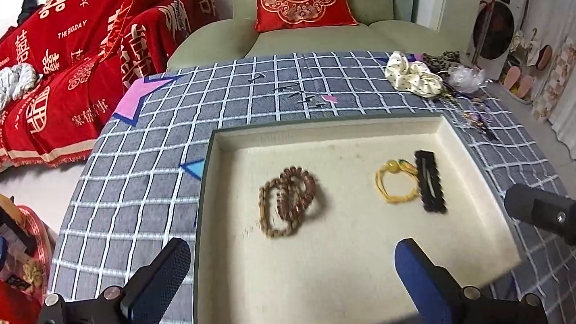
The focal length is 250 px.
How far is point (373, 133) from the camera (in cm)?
28.8
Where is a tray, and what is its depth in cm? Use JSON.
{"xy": [464, 182], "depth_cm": 24.3}
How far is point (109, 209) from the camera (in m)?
0.237
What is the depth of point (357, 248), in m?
0.204
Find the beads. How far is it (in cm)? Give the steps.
Pixel: (292, 201)
Endpoints: (264, 234), (301, 168)
Size in the image = √((301 − 264)² + (234 − 168)²) = 76 px
Actual size ≈ 7.4 cm
Distance = focal length × actual size ÷ size in the image = 250 × 7.4 ÷ 76 = 24.3 cm
